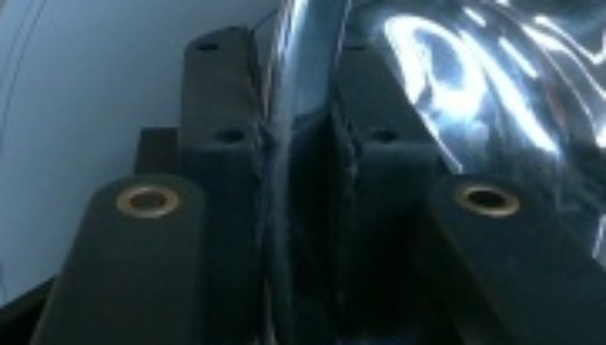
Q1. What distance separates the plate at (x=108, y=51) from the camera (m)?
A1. It's 0.118 meters away.

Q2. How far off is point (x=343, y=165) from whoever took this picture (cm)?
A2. Roughly 8.7 centimeters from the viewpoint.

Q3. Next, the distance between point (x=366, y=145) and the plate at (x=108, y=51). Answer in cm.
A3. approx 5.5 centimeters

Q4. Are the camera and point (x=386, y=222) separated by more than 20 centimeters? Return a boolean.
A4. False

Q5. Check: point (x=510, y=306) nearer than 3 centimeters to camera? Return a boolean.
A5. False

